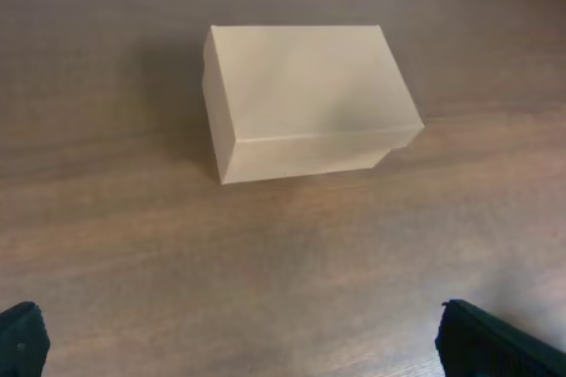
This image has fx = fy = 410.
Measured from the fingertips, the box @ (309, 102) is 0.32m away.
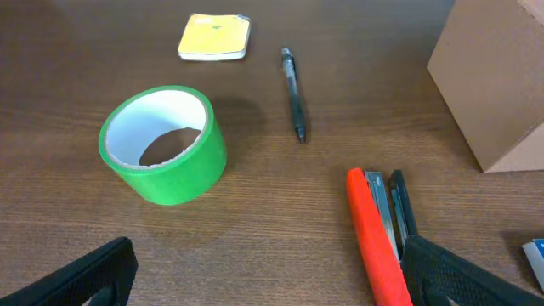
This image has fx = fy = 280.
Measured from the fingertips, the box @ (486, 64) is 0.23m away.
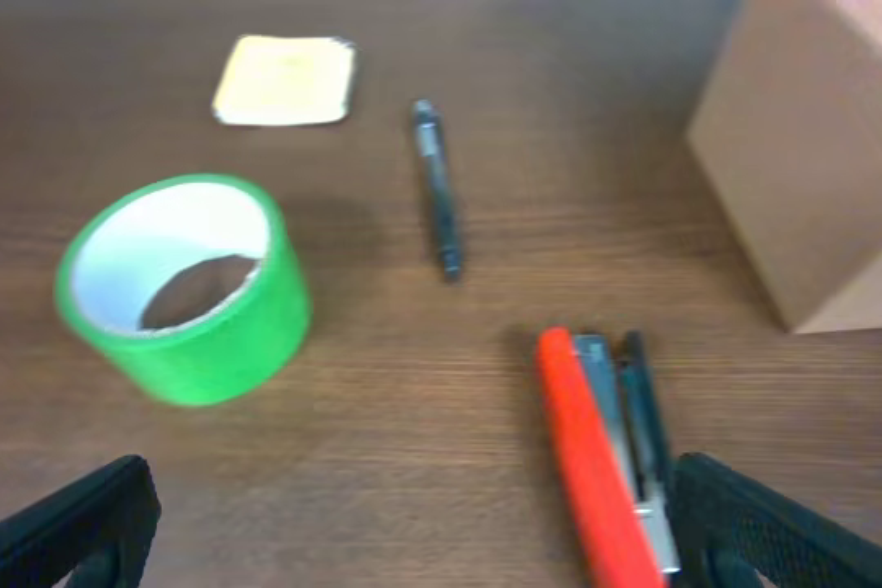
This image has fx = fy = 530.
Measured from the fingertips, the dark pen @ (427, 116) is 0.27m away.
